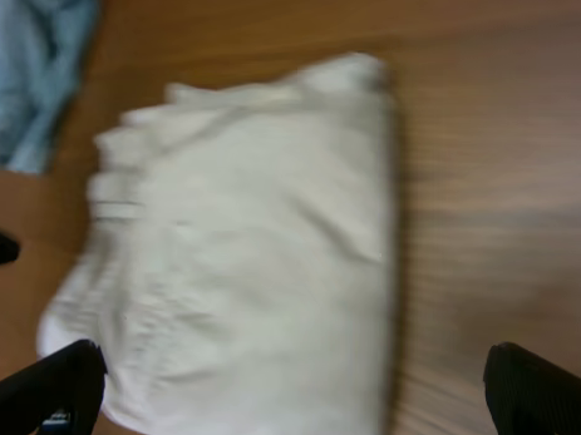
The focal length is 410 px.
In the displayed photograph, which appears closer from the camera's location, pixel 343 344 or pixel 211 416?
pixel 343 344

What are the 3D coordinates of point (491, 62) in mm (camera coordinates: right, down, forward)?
(124, -96, 249)

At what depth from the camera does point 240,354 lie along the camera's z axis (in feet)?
0.838

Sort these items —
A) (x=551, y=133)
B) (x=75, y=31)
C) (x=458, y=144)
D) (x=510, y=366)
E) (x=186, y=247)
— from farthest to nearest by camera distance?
(x=75, y=31)
(x=186, y=247)
(x=458, y=144)
(x=551, y=133)
(x=510, y=366)

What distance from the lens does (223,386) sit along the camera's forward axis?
0.258 metres

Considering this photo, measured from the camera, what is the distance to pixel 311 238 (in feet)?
0.810

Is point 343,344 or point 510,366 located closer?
point 510,366

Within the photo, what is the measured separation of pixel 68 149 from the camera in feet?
1.600

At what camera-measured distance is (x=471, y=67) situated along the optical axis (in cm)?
25.4

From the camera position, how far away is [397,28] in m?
0.283

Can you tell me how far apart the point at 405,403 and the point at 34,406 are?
0.236 m

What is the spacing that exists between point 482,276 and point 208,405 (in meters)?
0.189

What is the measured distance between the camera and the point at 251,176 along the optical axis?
26.7cm

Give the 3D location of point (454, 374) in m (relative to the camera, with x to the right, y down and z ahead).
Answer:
(0.099, 0.094, 0.243)

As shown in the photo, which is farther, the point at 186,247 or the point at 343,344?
the point at 186,247

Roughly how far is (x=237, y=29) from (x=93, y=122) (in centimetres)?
21.5

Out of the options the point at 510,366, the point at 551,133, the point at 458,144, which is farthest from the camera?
the point at 458,144

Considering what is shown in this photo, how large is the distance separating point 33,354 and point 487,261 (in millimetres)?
511

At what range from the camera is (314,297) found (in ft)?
0.795

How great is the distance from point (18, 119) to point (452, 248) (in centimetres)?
47.9

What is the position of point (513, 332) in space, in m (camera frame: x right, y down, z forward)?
(0.127, 0.066, 0.229)

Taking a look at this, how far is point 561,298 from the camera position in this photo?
0.219m

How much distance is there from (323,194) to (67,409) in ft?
0.610
